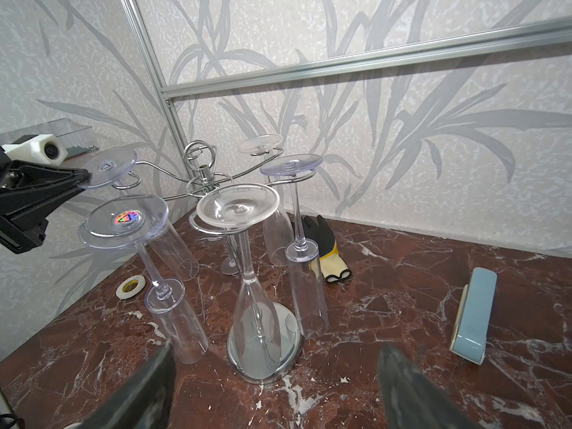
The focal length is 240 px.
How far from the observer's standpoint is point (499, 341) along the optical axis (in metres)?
0.41

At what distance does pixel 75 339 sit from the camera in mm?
533

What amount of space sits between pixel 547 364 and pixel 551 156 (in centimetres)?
35.0

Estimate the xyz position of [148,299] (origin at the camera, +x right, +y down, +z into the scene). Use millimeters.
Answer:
(-164, 95, 276)

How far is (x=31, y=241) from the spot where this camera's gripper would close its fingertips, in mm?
321

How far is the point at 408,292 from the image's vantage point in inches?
20.03

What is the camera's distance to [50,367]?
0.48 m

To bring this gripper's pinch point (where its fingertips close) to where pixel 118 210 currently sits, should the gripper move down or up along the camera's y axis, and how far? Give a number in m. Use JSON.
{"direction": "up", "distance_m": 0.054}

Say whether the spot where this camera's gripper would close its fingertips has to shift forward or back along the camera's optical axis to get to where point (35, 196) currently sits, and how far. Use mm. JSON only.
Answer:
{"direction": "forward", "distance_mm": 143}

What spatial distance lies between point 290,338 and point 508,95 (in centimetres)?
58.3

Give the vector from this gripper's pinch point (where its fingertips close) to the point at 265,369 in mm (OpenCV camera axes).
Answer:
(-30, 199, 317)

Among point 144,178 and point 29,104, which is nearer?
point 29,104

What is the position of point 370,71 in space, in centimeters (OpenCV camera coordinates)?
(18.5, -29.5, 54.3)

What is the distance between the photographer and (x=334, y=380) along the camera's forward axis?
400mm

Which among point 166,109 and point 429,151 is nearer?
point 429,151

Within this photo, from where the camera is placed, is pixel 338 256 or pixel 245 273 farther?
pixel 338 256

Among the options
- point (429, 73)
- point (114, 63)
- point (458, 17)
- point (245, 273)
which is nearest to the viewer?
point (245, 273)

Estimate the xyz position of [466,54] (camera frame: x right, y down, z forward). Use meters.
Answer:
(0.310, -0.259, 0.435)

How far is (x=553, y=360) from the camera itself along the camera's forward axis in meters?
0.38

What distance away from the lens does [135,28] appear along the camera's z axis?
0.72 meters

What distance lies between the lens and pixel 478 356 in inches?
14.61

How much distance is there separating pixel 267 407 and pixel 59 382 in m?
0.43

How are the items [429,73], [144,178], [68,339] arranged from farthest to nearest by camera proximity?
[144,178], [68,339], [429,73]

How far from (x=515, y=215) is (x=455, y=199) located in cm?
11.5

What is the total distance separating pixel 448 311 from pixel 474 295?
64 mm

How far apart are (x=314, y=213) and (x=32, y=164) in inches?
26.69

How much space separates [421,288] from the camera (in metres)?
0.51
